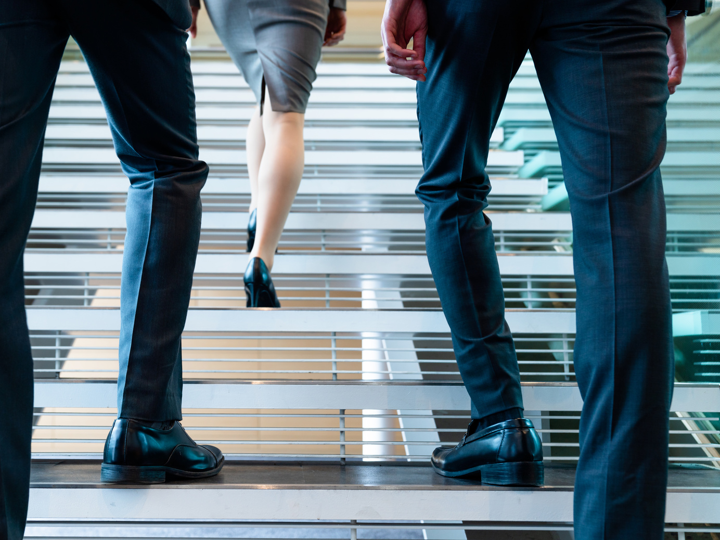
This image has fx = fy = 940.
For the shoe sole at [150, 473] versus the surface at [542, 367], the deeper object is the surface at [542, 367].
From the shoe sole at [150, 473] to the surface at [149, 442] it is 6cm.
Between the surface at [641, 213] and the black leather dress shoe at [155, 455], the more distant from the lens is the black leather dress shoe at [155, 455].
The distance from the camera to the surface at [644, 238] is 150cm.
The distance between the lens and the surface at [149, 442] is 172cm.
